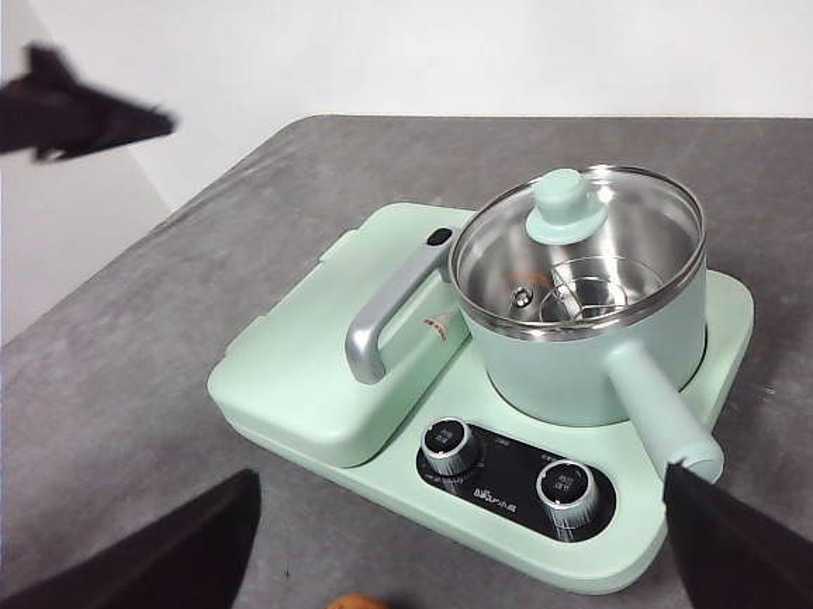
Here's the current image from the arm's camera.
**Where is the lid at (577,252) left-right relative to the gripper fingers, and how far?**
Right 7.3cm

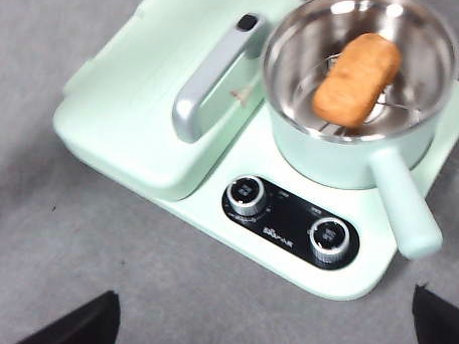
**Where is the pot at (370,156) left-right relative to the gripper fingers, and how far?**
Right 8.2cm

